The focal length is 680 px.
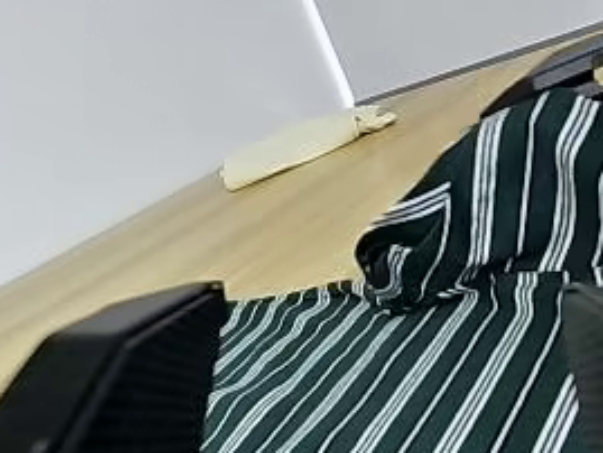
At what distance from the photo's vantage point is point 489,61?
920 mm

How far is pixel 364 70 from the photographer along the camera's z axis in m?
1.04

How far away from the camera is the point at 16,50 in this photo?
78.3 cm

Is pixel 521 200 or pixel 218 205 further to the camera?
pixel 218 205

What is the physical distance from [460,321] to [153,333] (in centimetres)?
25.4

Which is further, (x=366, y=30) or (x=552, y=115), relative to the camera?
(x=366, y=30)

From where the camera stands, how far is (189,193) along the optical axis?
862 millimetres

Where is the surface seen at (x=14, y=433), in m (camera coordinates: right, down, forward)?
(-0.025, 0.019, 0.064)

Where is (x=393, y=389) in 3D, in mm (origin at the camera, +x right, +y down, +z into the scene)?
(40, 70, 290)

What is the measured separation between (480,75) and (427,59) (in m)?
0.16

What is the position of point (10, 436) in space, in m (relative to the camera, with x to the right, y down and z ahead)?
(-0.026, 0.019, 0.064)

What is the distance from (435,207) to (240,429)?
0.14 metres

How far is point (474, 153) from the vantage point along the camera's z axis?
31.0 cm

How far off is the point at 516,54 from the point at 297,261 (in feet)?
1.85

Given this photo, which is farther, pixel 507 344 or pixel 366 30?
pixel 366 30

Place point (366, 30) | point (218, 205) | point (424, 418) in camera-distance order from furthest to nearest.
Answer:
point (366, 30), point (218, 205), point (424, 418)

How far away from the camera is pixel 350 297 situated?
1.293 ft

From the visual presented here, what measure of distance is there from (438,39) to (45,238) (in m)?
0.57

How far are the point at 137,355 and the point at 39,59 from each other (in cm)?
80.0

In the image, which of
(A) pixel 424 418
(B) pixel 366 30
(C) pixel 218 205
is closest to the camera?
(A) pixel 424 418

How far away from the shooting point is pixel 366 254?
346 mm

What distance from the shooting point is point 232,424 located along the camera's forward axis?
32.3 cm

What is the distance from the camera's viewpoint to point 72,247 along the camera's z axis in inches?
32.34
